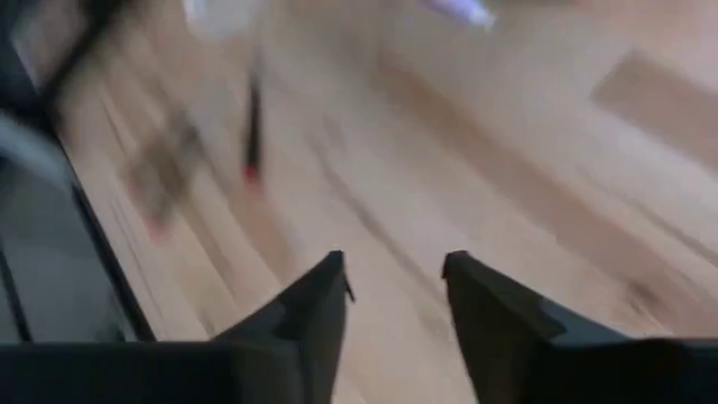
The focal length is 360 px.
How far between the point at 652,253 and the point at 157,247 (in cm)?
41.8

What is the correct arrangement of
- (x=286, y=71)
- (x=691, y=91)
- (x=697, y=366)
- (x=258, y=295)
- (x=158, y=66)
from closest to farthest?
1. (x=697, y=366)
2. (x=691, y=91)
3. (x=258, y=295)
4. (x=286, y=71)
5. (x=158, y=66)

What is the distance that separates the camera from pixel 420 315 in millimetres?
261

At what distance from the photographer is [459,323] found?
0.302 ft

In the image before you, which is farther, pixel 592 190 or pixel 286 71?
pixel 286 71

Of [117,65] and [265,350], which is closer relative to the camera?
[265,350]

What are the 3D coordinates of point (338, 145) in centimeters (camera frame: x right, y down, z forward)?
(-2.4, -4.9, 31.6)

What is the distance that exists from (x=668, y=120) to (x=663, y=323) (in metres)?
0.12

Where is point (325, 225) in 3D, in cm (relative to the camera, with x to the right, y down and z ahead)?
(-3.3, 2.0, 30.5)

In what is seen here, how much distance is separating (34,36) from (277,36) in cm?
47.4

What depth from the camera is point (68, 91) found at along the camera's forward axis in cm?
50.0

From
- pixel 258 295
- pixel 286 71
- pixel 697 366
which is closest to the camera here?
pixel 697 366

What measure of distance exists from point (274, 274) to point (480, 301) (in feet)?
0.85

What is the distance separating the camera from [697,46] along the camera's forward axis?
0.756ft

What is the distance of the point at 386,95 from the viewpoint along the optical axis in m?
0.31

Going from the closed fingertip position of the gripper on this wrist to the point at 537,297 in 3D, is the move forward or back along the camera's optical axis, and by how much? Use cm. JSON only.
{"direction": "back", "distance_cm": 3.6}

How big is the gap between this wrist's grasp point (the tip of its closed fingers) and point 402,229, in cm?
17.1

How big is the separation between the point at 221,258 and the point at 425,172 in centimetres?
20.4

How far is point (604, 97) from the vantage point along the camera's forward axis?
0.804ft

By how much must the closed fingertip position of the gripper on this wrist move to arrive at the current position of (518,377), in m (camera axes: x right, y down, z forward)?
(0.017, 0.013, -0.044)

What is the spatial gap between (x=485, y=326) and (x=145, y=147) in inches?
17.50

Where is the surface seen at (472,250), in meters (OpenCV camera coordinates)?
(0.076, 0.035, 0.257)

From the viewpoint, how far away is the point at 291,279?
306 millimetres

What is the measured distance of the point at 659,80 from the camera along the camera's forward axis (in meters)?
0.23

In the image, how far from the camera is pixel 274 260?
12.46 inches

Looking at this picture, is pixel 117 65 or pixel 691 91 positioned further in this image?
pixel 117 65

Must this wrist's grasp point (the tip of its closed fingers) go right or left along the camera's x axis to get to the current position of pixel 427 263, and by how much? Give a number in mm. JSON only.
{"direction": "right", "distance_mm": 35}
